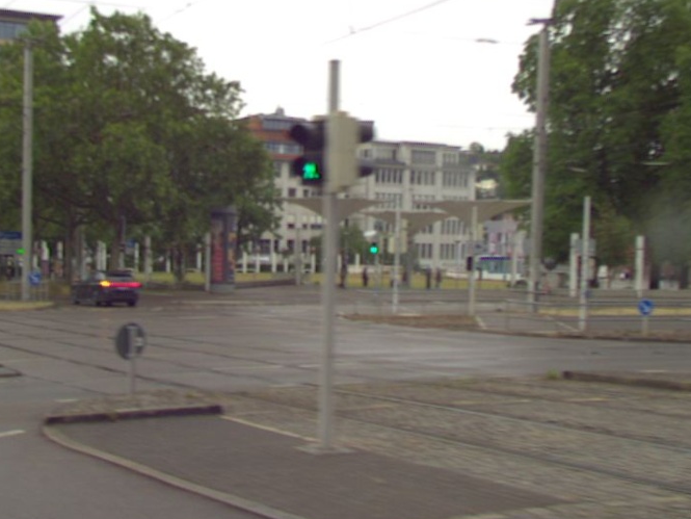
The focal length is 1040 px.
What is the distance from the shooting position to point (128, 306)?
42108 mm

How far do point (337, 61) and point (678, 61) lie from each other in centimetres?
6867

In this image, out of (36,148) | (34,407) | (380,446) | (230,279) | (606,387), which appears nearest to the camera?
(380,446)

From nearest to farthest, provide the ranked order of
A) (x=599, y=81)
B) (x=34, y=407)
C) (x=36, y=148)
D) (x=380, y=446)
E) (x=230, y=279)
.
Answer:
(x=380, y=446) → (x=34, y=407) → (x=36, y=148) → (x=230, y=279) → (x=599, y=81)

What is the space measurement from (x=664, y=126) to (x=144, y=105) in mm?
38735

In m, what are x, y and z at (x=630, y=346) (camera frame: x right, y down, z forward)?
(7.03, 2.13, 26.82)

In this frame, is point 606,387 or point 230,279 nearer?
point 606,387

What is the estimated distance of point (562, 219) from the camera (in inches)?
2948

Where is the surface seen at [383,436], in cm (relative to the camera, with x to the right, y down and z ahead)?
(34, 159, 965)

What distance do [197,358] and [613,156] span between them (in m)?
60.0

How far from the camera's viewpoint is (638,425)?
34.2 feet

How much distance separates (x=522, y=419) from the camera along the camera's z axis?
1096 cm

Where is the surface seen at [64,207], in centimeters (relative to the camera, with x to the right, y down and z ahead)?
(-1652, -295, 5962)

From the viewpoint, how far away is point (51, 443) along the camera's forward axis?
9.07 m

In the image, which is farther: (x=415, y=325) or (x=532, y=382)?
(x=415, y=325)

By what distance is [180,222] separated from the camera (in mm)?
63283

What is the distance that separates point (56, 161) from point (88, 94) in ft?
13.1

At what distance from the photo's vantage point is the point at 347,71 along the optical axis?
28.3 ft

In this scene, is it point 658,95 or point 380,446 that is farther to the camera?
point 658,95

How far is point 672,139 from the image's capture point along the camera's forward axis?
73.5 m

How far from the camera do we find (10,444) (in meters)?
9.12

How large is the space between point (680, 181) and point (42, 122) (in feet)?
146

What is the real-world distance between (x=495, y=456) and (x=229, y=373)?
8.66 metres
